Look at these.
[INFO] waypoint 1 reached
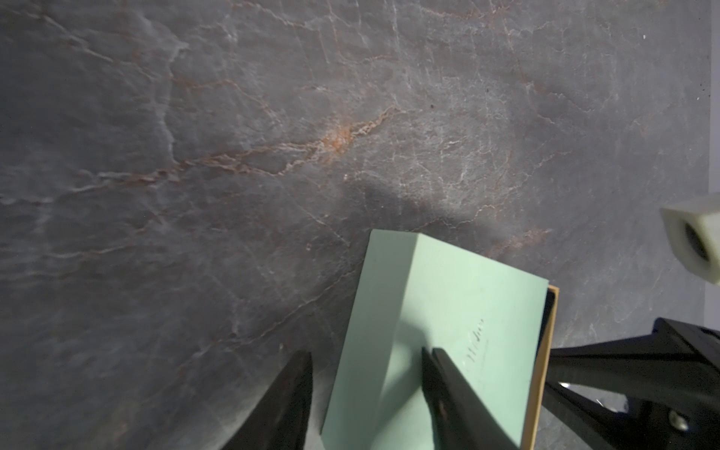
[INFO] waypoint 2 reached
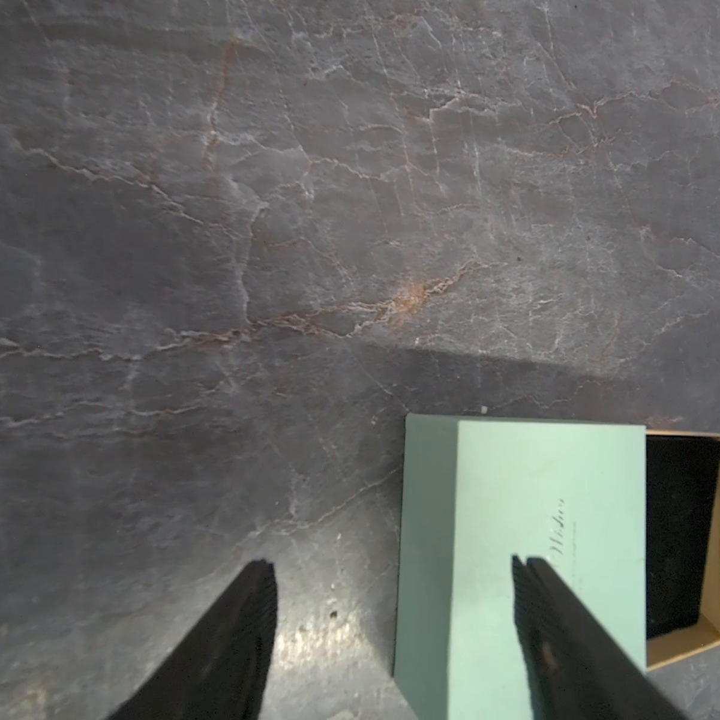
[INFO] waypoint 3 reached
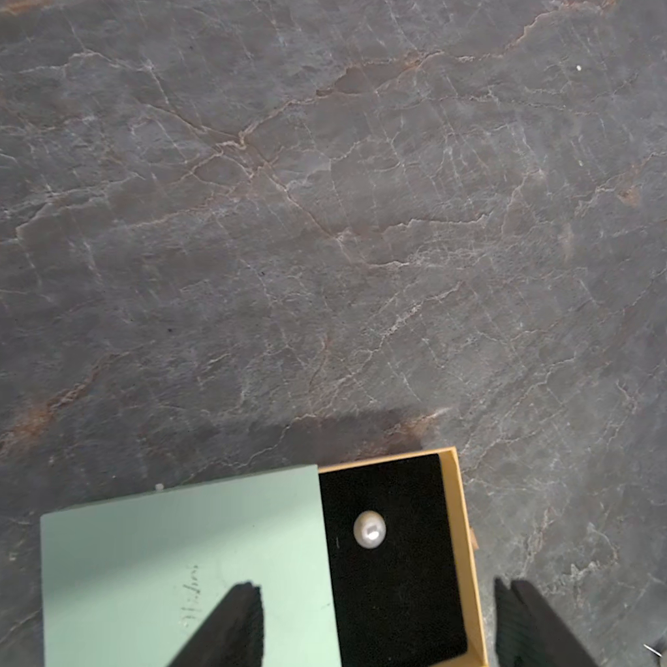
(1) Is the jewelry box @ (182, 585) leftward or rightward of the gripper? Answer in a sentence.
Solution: With respect to the fingers, the jewelry box @ (182, 585) is located on the left.
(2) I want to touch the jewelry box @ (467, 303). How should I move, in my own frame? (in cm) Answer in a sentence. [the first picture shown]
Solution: In the tool frame, the jewelry box @ (467, 303) is offset from the fingertips by 4.4 centimeters right, 1.2 centimeters up and 1.8 centimeters forward.
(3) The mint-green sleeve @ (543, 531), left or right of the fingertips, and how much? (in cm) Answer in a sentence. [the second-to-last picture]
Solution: The arm's lateral step to align the jaws with the mint-green sleeve @ (543, 531) is 5.3 centimeters right.
